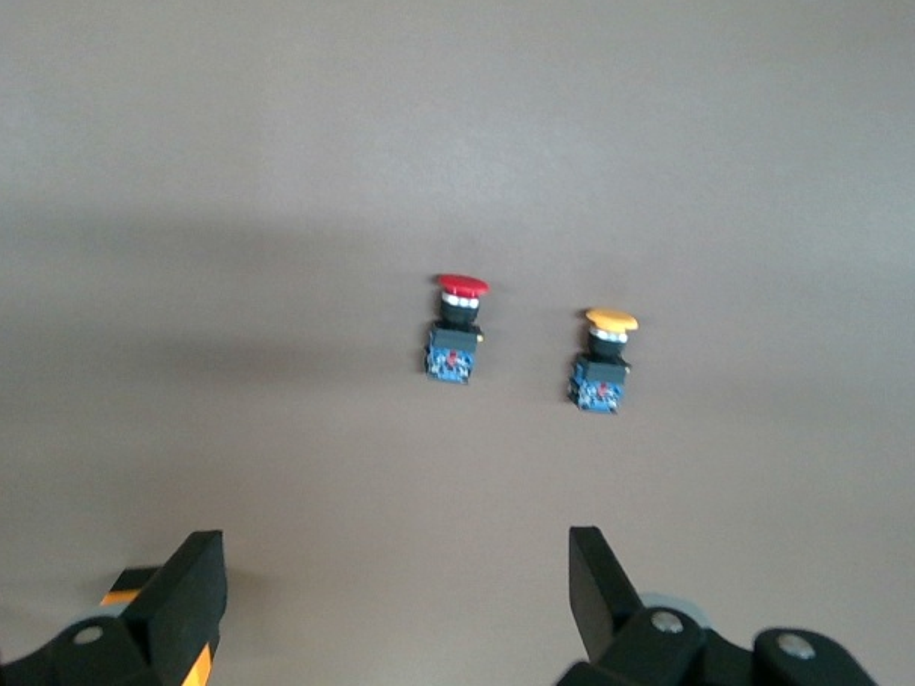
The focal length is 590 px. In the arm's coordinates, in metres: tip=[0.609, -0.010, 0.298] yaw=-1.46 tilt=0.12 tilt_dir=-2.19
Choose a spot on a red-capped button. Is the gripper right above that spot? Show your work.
Red-capped button: pixel (464, 286)
Where the gripper would land: (384, 330)
Gap right in the image: about 0.059 m
Gap up in the image: about 0.036 m
Image right, in the arm's axes = (cos(yaw), sin(yaw)) = (cos(-1.46), sin(-1.46)) = (0.111, -0.994)
Image up, in the arm's axes = (-sin(yaw), cos(yaw)) = (0.994, 0.111)
Move = gap right * image right + gap up * image up = 0.059 * (0.111, -0.994) + 0.036 * (0.994, 0.111) = (0.042, -0.055) m
Target = tip + move = (0.609, -0.010) + (0.042, -0.055) = (0.651, -0.065) m
Distance to move = sqrt(0.042^2 + (-0.055)^2) = 0.069 m
Lined up (within 0.02 m)? 0.069 >= 0.02, so no
